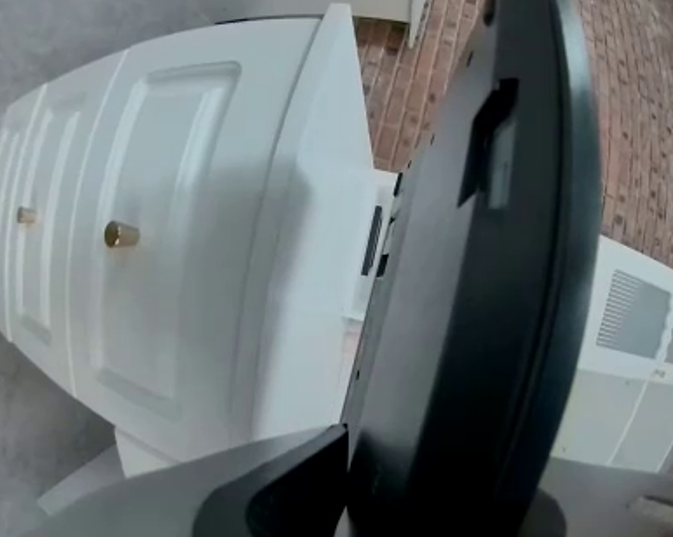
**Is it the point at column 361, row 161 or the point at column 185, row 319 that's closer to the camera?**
The point at column 185, row 319

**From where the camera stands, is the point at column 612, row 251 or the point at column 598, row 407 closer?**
The point at column 612, row 251

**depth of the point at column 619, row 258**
384 mm

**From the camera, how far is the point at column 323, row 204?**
248 mm

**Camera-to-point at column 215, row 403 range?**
176 mm

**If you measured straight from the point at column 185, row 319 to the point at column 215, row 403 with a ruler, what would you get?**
65 mm

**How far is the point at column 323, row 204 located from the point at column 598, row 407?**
962 mm

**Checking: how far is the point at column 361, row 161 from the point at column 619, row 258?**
595 mm

